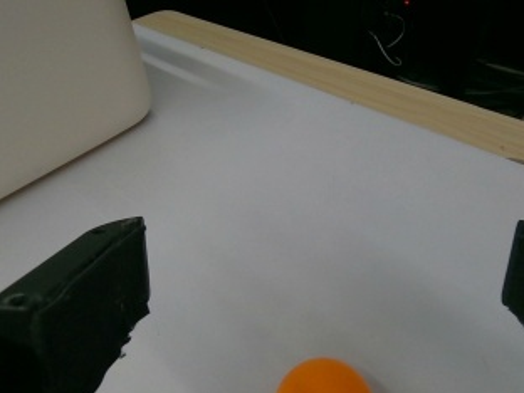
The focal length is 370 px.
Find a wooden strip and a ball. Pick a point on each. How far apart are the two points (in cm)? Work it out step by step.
Wooden strip: at (437, 108), depth ≈ 35.9 cm
Ball: at (324, 383), depth ≈ 13.6 cm
Difference in the image plane ≈ 20.8 cm
Depth difference = 35.9 − 13.6 = 22.3 cm
Distance = √(difference in the image plane² + depth difference²) = √(20.8² + 22.3²) = 30.5 cm
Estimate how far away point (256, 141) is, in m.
0.29
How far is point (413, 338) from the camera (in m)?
0.18
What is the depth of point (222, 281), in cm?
20.7
